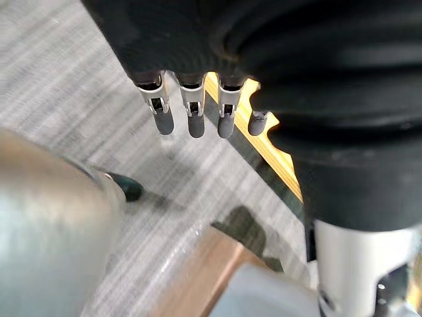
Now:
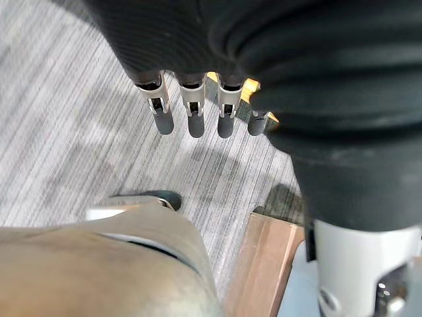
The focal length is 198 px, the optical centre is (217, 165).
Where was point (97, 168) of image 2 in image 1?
[66, 133]
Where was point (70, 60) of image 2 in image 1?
[79, 27]
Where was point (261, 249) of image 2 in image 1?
[205, 263]
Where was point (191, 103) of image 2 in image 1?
on the gripper
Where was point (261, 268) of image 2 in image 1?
[199, 281]
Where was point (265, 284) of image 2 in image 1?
[197, 298]
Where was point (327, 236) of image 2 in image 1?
on the gripper
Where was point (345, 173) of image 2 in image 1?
on the gripper
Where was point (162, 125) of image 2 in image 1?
on the gripper
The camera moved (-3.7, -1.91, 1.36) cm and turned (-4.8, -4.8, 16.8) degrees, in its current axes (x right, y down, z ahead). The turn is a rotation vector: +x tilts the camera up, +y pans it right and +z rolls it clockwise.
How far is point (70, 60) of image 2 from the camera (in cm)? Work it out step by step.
Match in image 1: (79, 27)
Lens distortion: small
Without the rotation = (79, 27) rotated by (4.8, 4.8, -16.8) degrees = (61, 55)
Shift in x = 61 − 70 = -9 px, too small to triangulate
Depth by eye ≈ 47.7 cm
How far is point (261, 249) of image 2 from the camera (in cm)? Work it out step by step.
Match in image 1: (205, 263)
Lens distortion: small
Without the rotation = (205, 263) rotated by (4.8, 4.8, -16.8) degrees = (247, 241)
Shift in x = 247 − 261 = -14 px
Pixels from centre = 247 − 217 = 30 px
Depth = (focal length × move right − pixels from centre × move ahead) ÷ shift = (198 × (-3.7) − 30 × 1.36) ÷ (-14) = (-732.6 − 40.8) ÷ (-14) = -773.4 ÷ (-14) = 55.2 cm
